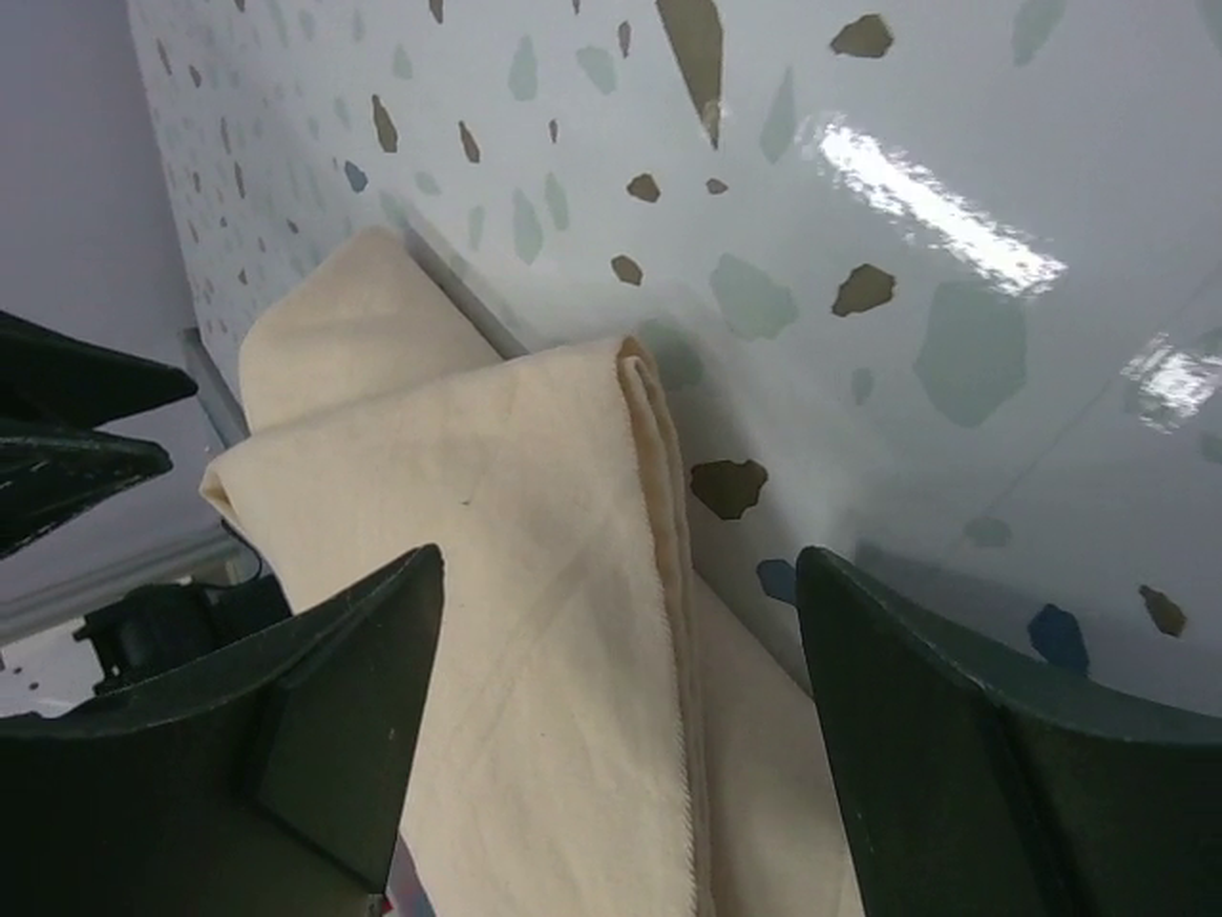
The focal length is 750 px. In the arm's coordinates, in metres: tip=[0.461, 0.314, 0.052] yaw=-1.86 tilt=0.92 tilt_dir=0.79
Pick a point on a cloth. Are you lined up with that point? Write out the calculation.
Cloth: pixel (579, 784)
Spot straight below the gripper: (656, 542)
Gap right in the image ≈ 0.001 m
Gap up in the image ≈ -0.054 m
Image right, in the arm's axes = (cos(yaw), sin(yaw)) = (cos(-1.86), sin(-1.86)) = (-0.285, -0.958)
Image up, in the arm's axes = (-sin(yaw), cos(yaw)) = (0.958, -0.285)
Move = gap right · image right + gap up · image up = 0.001 · (-0.285, -0.958) + (-0.054) · (0.958, -0.285) = (-0.052, 0.014) m
Target = tip + move = (0.461, 0.314) + (-0.052, 0.014) = (0.409, 0.328) m
Distance to move = √((-0.052)² + 0.014²) = 0.054 m
Lined up (within 0.02 m)? 0.054 ≥ 0.02, so no
